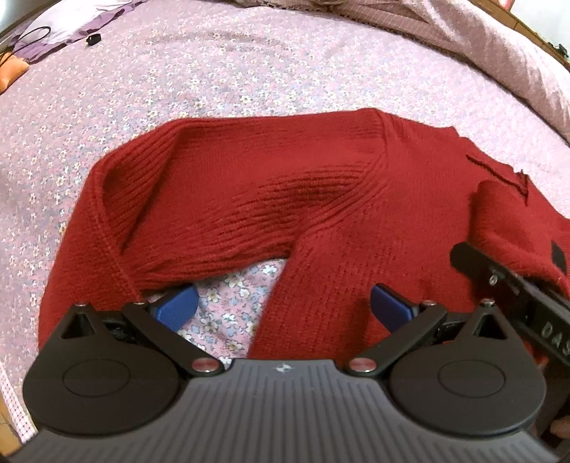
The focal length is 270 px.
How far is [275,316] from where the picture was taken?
0.148 meters

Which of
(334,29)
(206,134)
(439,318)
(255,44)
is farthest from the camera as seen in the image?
(334,29)

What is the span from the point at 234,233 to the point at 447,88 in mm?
444

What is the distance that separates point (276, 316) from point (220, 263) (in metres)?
0.045

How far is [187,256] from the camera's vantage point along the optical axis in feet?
0.449

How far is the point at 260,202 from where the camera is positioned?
0.157 meters

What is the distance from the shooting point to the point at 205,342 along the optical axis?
14.3cm

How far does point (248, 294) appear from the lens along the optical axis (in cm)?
16.0

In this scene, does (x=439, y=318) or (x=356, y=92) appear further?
(x=356, y=92)

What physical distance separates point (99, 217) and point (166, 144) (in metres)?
0.070

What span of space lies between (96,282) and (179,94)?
216 mm

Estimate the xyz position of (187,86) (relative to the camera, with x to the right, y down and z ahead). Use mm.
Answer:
(-106, -151, 250)

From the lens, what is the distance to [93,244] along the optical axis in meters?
0.101

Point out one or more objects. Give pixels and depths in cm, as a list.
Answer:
- red knit sweater (320, 185): 17.5 cm
- floral sheet (142, 82): 25.3 cm

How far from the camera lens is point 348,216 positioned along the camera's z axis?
0.180 m

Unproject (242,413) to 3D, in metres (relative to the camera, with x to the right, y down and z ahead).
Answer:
(-0.009, 0.039, 0.044)

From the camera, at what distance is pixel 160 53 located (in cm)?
29.3

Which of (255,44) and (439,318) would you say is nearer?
(439,318)
